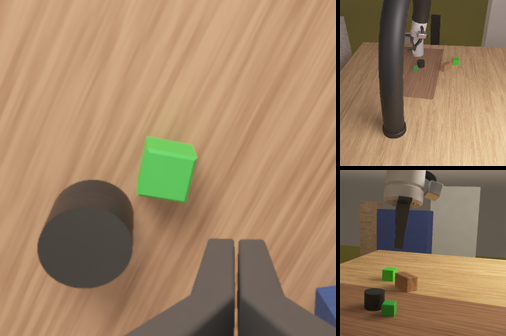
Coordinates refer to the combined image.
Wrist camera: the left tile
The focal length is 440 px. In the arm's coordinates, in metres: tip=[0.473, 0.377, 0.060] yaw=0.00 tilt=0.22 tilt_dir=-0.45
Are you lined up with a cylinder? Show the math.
Cylinder: pixel (87, 235)
Where the gripper would land: (184, 132)
Offset right in the picture ≈ -0.047 m
Offset up in the picture ≈ -0.037 m
Picture right, in the arm's axes = (cos(yaw), sin(yaw)) = (cos(0.00), sin(0.00)) = (1.000, 0.000)
Picture up, in the arm's axes = (-sin(yaw), cos(yaw)) = (0.000, 1.000)
Move = offset right × picture right + offset up × picture up = -0.047 × (1.000, 0.000) + (-0.037) × (0.000, 1.000) = (-0.047, -0.037) m
Target = tip + move = (0.473, 0.377) + (-0.047, -0.037) = (0.426, 0.340) m
Distance to move = √((-0.047)² + (-0.037)²) = 0.060 m
Lined up (within 0.02 m)? 0.060 ≥ 0.02, so no
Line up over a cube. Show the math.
Cube: pixel (166, 170)
Where the gripper would land: (184, 132)
Offset right in the picture ≈ -0.011 m
Offset up in the picture ≈ -0.011 m
Picture right, in the arm's axes = (cos(yaw), sin(yaw)) = (cos(0.00), sin(0.00)) = (1.000, 0.000)
Picture up, in the arm's axes = (-sin(yaw), cos(yaw)) = (0.000, 1.000)
Move = offset right × picture right + offset up × picture up = -0.011 × (1.000, 0.000) + (-0.011) × (0.000, 1.000) = (-0.011, -0.011) m
Target = tip + move = (0.473, 0.377) + (-0.011, -0.011) = (0.462, 0.366) m
Distance to move = √((-0.011)² + (-0.011)²) = 0.016 m
Already lined up (within 0.02 m)? 0.016 < 0.02, so yes
